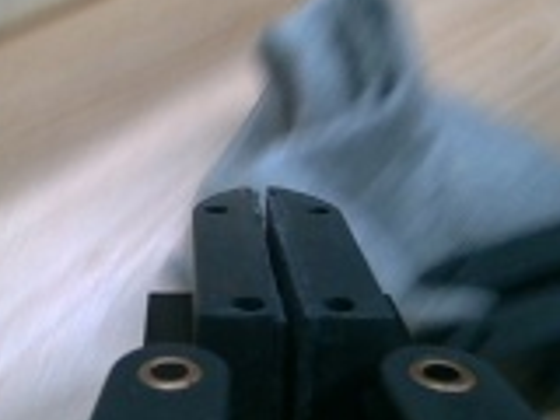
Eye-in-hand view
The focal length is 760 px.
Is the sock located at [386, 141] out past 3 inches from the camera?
Yes
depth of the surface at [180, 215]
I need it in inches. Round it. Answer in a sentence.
From where the picture was taken, the surface at [180, 215] is about 6 inches away.
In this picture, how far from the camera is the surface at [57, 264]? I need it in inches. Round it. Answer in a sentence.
The surface at [57, 264] appears at a camera distance of 6 inches.
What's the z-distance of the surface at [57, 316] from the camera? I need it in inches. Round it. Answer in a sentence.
The camera is separated from the surface at [57, 316] by 6 inches.
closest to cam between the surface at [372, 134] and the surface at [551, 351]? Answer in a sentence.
In this photo, of the surface at [372, 134] and the surface at [551, 351], the one closer to the camera is the surface at [551, 351].
